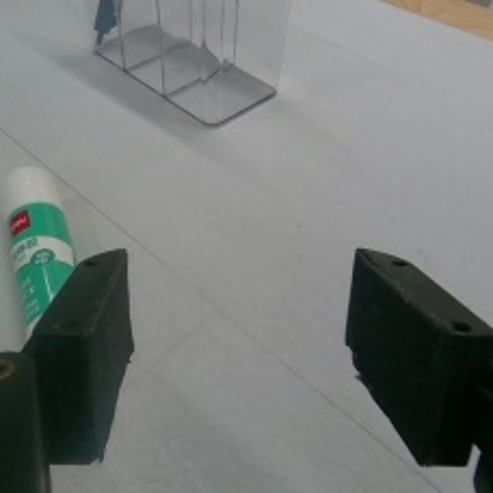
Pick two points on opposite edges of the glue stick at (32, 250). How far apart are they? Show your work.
Actual size ≈ 2.3 cm
Edge pixels: (12, 254), (70, 243)
Size in pixels = sqrt((70 - 12)^2 + (254 - 243)^2) = 59 px
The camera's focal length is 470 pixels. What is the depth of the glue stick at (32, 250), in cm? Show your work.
Distance = focal length * actual size / size in pixels = 470 * 2.3 / 59 = 18.3 cm
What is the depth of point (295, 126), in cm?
27.1
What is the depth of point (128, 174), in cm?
24.8
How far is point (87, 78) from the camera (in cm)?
30.6
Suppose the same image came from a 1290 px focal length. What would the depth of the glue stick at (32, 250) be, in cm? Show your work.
Distance = focal length * actual size / size in pixels = 1290 * 2.3 / 59 = 50.3 cm
